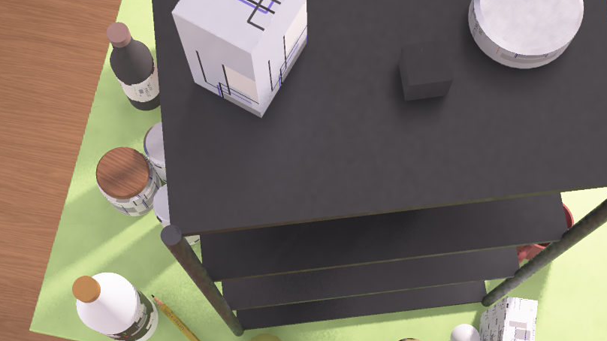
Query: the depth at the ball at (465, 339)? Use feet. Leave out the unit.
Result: 4
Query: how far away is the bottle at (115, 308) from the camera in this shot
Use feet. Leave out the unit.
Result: 4
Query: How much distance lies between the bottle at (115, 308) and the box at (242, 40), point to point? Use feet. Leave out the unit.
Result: 2
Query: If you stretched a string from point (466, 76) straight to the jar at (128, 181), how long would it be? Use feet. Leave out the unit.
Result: 2
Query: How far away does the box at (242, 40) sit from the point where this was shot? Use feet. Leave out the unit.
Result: 2
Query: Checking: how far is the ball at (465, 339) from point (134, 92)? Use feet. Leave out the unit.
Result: 2
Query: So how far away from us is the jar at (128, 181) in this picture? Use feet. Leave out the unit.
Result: 4
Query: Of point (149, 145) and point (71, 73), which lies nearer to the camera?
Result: point (149, 145)
